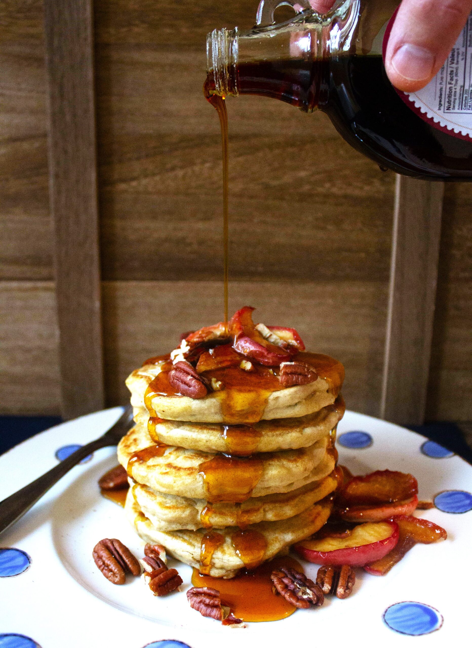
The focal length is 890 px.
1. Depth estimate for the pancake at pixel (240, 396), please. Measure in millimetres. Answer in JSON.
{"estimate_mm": 387}
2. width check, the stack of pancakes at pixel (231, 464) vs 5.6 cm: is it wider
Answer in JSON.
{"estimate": true}
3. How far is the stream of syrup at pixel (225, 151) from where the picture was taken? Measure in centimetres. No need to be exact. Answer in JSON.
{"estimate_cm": 42}
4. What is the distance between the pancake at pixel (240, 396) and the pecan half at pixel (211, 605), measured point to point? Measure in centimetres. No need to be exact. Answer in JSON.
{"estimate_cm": 9}
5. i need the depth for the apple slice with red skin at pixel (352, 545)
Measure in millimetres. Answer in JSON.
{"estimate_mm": 403}
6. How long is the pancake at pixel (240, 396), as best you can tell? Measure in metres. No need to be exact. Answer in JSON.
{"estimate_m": 0.09}
